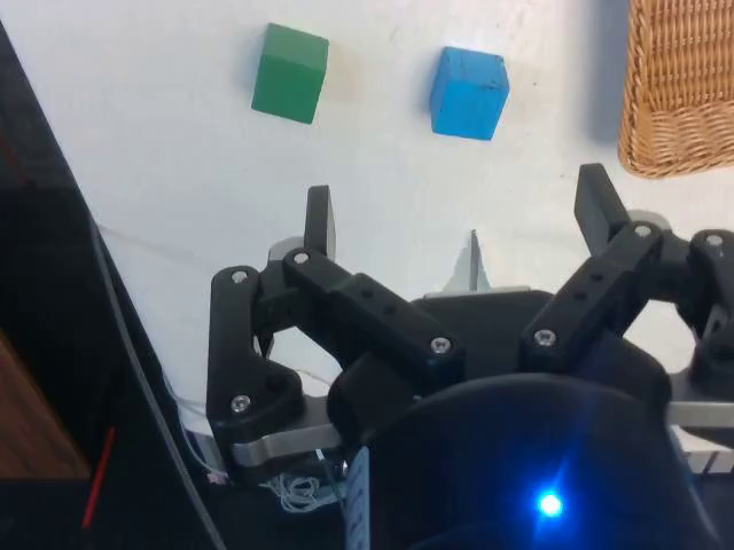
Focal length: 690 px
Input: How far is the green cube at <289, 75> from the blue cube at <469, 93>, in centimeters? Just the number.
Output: 13.7
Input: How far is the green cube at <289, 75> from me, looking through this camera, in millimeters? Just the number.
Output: 528
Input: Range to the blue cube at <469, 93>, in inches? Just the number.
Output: 21.0
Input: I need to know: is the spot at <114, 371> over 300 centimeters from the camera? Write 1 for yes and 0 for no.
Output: 0
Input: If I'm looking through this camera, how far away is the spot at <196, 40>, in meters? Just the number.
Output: 0.563
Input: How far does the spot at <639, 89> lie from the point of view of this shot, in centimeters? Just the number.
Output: 51.4
